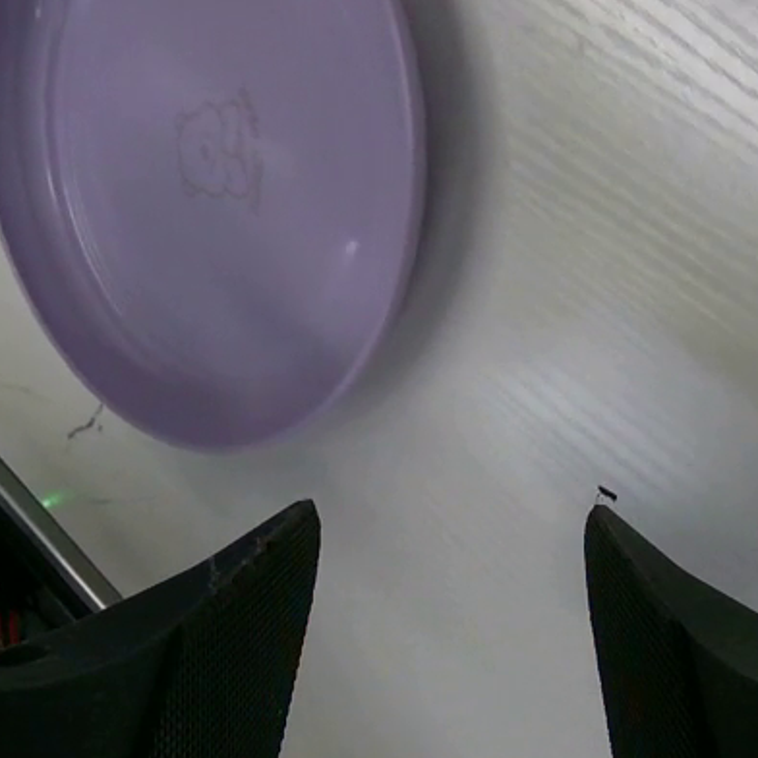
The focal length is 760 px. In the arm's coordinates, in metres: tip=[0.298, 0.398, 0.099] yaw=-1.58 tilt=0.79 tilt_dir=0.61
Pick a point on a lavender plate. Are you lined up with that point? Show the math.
Lavender plate: pixel (202, 128)
Where the gripper would land, going straight down: (604, 427)
Offset right in the image ~ -0.149 m
Offset up in the image ~ 0.088 m
Image right, in the arm's axes = (cos(yaw), sin(yaw)) = (cos(-1.58), sin(-1.58)) = (-0.009, -1.000)
Image up, in the arm's axes = (-sin(yaw), cos(yaw)) = (1.000, -0.009)
Move = offset right * image right + offset up * image up = -0.149 * (-0.009, -1.000) + 0.088 * (1.000, -0.009) = (0.089, 0.148) m
Goal = tip + move = (0.298, 0.398) + (0.089, 0.148) = (0.387, 0.546) m
Distance to move = sqrt(0.089**2 + 0.148**2) = 0.173 m
Lined up (within 0.02 m)? 0.173 >= 0.02, so no
